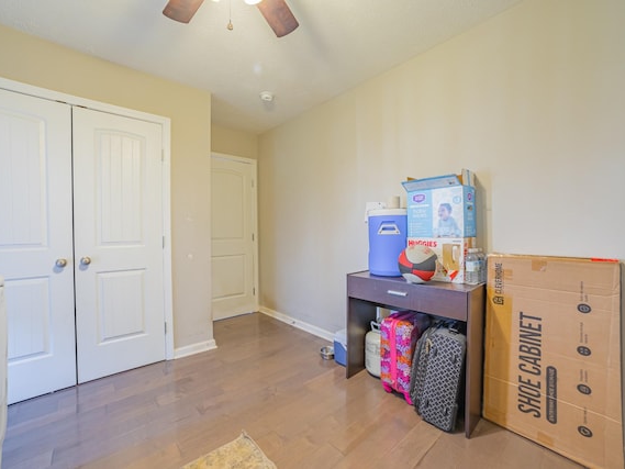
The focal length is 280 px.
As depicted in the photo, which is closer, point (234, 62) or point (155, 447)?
point (155, 447)

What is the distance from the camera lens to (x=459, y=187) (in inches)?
69.5

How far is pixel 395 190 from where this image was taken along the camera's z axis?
233 cm

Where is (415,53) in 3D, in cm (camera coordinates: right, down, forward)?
(78, -137, 214)

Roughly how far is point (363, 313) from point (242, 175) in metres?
2.45

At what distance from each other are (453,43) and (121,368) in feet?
11.5

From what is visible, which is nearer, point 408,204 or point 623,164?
point 623,164

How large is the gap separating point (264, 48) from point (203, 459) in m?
2.55

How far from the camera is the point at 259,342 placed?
2811 mm

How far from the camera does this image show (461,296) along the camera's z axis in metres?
1.56

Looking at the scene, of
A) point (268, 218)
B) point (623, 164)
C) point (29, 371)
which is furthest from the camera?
point (268, 218)

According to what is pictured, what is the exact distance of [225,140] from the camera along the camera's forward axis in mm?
3555

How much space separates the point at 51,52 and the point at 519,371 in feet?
11.8

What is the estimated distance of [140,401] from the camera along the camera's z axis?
1836 millimetres

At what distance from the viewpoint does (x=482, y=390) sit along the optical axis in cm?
168

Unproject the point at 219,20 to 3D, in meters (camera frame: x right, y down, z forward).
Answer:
(-0.59, -1.34, 1.73)

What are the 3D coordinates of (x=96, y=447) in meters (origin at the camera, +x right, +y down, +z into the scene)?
(-1.15, 1.13, 1.44)

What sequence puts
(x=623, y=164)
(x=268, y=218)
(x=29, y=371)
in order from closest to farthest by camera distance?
(x=623, y=164), (x=29, y=371), (x=268, y=218)

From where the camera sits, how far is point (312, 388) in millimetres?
2011

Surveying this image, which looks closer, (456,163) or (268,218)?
(456,163)

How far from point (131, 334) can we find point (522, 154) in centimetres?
309

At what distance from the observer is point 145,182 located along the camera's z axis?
2288mm

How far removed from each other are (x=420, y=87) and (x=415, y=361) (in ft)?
6.45
